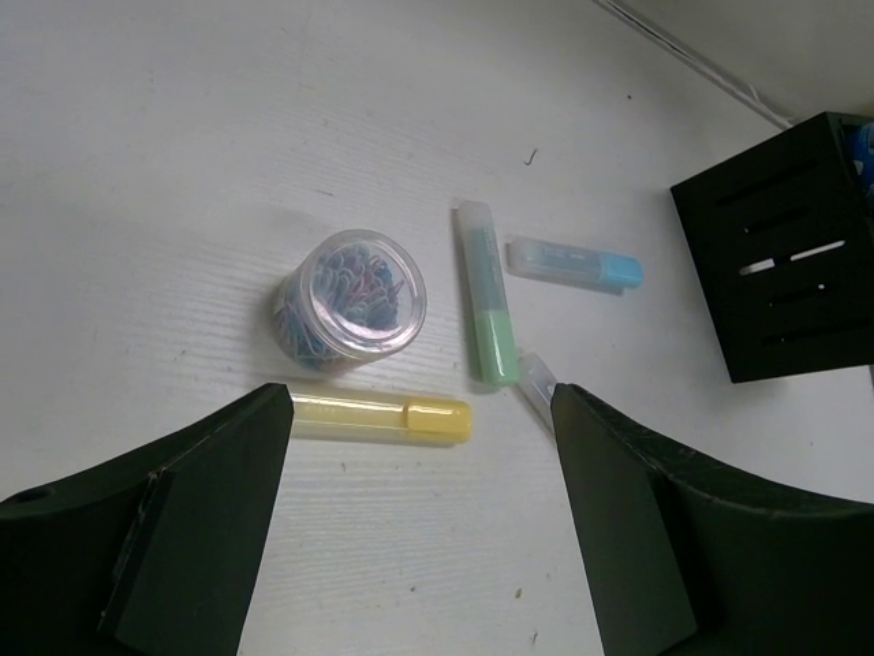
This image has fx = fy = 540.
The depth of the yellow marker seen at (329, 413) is 0.26 m.
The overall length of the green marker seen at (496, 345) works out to 0.12 m.
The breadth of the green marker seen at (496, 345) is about 0.02 m.
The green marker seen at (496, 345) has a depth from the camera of 0.32 m.
